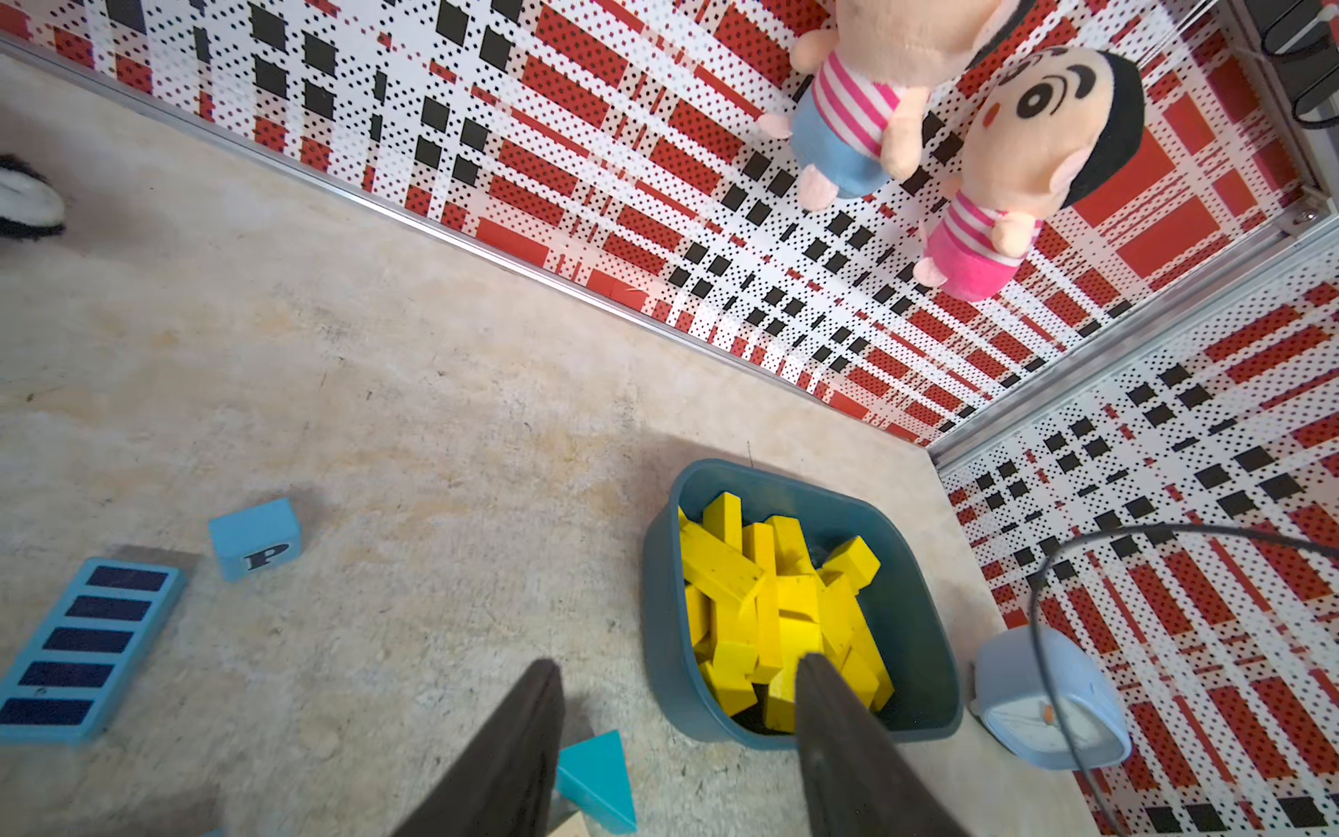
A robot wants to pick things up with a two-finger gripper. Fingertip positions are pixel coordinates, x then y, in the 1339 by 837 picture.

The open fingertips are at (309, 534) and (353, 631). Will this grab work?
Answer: No

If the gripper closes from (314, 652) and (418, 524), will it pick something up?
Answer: No

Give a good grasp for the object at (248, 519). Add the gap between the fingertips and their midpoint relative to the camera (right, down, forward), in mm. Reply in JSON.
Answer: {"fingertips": [[220, 494], [301, 605]], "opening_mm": 65, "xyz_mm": [-196, 60, 221]}

